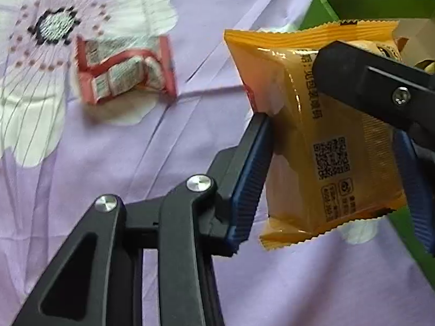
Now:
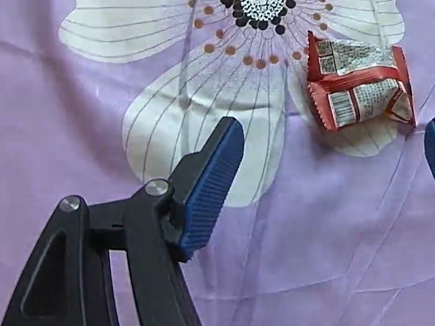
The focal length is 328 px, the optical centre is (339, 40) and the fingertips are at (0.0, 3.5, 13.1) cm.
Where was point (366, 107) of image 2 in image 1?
[116, 82]
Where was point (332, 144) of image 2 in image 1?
[101, 117]
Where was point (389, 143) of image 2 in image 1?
[148, 111]
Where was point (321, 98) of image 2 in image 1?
[87, 83]
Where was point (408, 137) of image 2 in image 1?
[171, 106]
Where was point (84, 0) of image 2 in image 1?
out of view
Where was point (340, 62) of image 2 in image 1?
[103, 54]
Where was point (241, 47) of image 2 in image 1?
[38, 59]
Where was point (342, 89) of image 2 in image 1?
[101, 73]
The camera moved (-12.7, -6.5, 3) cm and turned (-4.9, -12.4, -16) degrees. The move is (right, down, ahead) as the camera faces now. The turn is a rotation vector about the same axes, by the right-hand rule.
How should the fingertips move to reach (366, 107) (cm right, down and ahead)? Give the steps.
Same point in image 1: (116, 82)
Lens distortion: too large to triangulate
Depth ≈ 18.9 cm
Right of the camera = (x - centre x) × depth / focal length = (366 - 339) × 18.9 / 328 = 1.6 cm
Down from the camera = (y - centre y) × depth / focal length = (107 - 40) × 18.9 / 328 = 3.9 cm
Offset = (right, down, depth) - fingertips = (1.6, 3.9, 18.9) - (0.0, 3.5, 13.1) = (1.6, 0.4, 5.8) cm
Would the fingertips close on that exact spot? no
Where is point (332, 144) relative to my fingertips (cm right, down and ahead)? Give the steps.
Same point in image 1: (101, 117)
Lens distortion: too large to triangulate
Depth ≈ 18.4 cm
Right of the camera ≈ -0.4 cm
Down from the camera ≈ 6.0 cm
Offset = (right, down, depth) - fingertips = (-0.4, 6.0, 18.4) - (0.0, 3.5, 13.1) = (-0.4, 2.5, 5.3) cm
Would the fingertips close on that exact spot? no
